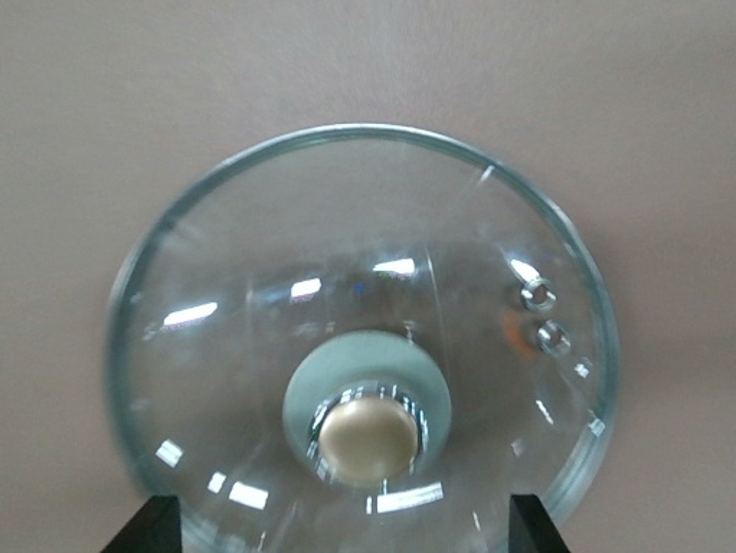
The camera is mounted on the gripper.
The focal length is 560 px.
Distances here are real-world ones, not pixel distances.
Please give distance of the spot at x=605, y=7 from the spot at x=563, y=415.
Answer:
approx. 0.181 m
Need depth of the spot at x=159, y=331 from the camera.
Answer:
approx. 0.254 m
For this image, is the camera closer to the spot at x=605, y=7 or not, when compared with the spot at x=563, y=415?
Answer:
yes
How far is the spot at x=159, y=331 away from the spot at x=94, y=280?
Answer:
approx. 0.036 m
